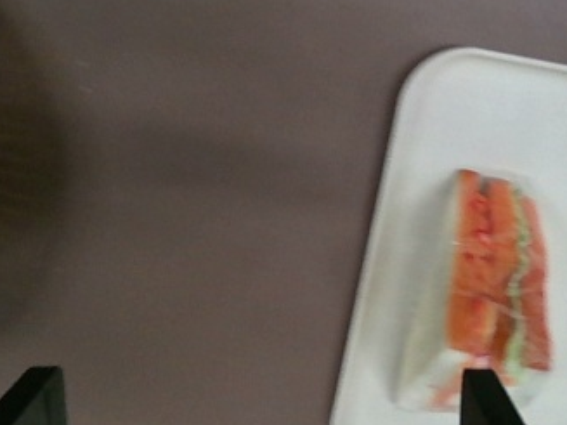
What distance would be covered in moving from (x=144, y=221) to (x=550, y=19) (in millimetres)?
247

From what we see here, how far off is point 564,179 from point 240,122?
0.579 feet

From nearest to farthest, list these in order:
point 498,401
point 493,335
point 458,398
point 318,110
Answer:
point 498,401 → point 493,335 → point 458,398 → point 318,110

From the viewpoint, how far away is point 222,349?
0.421 m

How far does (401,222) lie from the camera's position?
0.370 metres

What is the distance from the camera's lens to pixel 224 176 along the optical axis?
37.8 cm

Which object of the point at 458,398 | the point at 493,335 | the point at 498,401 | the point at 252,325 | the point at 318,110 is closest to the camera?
the point at 498,401

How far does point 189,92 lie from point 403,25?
0.119 m

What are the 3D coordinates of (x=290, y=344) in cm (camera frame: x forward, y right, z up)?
(41.3, 0.5, -7.9)

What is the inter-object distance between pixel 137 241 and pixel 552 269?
23.7 cm

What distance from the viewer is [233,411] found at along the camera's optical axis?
437 millimetres

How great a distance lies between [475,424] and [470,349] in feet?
0.505

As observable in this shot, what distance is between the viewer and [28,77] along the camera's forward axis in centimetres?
37.1

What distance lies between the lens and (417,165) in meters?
0.356

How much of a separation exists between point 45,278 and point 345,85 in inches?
8.54

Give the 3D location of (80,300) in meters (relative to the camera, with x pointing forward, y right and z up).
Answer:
(0.421, -0.123, -0.053)

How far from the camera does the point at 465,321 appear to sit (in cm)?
28.6

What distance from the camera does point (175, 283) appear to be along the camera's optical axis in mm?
408

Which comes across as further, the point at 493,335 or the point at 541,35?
the point at 541,35

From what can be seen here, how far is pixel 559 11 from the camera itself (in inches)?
12.61

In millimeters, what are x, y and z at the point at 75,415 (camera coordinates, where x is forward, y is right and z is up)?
(455, -134, -131)

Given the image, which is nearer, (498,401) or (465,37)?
(498,401)

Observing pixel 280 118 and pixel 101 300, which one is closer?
pixel 280 118
